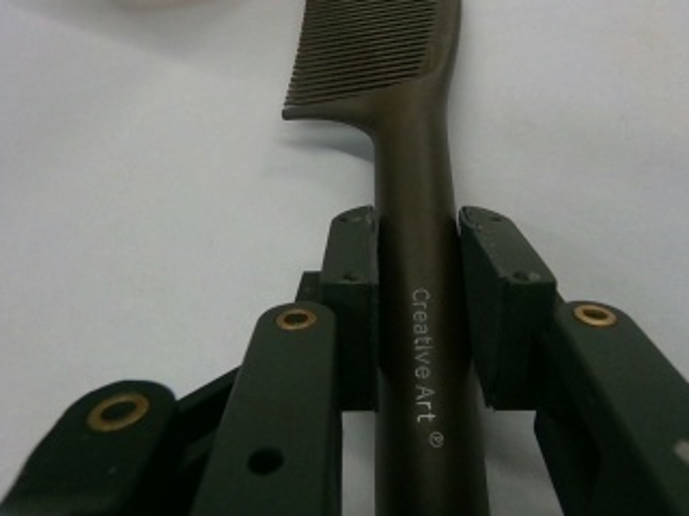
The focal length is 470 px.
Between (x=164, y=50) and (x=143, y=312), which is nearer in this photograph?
(x=143, y=312)

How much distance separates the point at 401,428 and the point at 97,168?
0.408 ft

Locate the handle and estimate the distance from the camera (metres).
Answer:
[418, 267], 0.084 metres

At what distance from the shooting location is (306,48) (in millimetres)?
144

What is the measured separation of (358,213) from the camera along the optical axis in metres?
0.097

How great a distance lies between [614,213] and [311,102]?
83 mm

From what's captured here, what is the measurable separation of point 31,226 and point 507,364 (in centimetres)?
13.7

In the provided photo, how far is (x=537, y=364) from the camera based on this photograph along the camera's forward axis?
0.069m

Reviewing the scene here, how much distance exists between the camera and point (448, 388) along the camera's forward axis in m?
0.073

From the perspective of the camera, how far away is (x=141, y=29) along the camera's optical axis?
17.9 centimetres

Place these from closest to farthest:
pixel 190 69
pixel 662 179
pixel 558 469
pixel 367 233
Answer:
pixel 558 469
pixel 367 233
pixel 662 179
pixel 190 69

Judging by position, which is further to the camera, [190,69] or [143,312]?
[190,69]

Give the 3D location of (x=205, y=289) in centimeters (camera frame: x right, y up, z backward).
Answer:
(-3.4, -0.8, -11.8)

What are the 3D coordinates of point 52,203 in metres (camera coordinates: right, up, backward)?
(-0.085, 0.016, -0.144)

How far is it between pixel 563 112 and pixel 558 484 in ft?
0.316

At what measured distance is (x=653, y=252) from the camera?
9.9cm

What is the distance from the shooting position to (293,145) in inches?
5.33

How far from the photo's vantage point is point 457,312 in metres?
0.081
